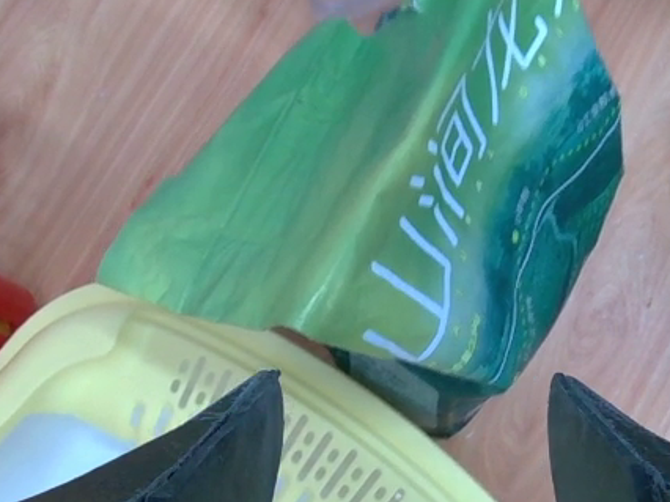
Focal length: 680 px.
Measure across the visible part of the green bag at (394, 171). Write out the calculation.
Actual span ≈ 15.1 cm
Opposite edges: (279, 61), (551, 323)
Span in pixels = √((551 - 279)² + (323 - 61)²) = 378 px
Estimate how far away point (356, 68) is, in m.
0.239
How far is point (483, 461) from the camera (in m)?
0.384
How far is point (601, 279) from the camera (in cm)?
39.8
